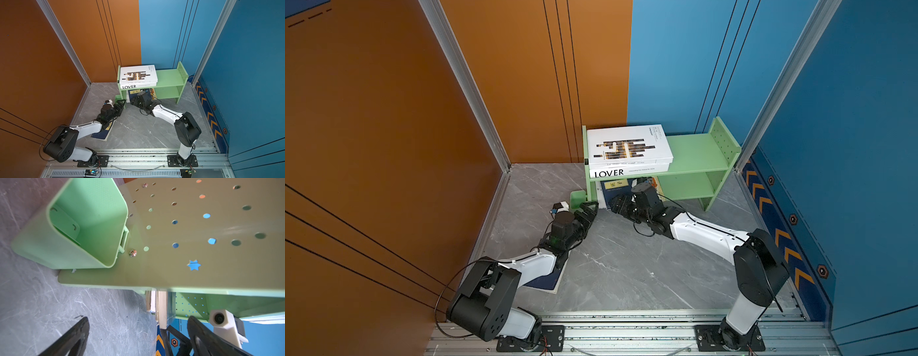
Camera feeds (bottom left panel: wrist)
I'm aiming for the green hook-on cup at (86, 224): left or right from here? Left
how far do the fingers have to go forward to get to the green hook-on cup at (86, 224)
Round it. ~4 inches
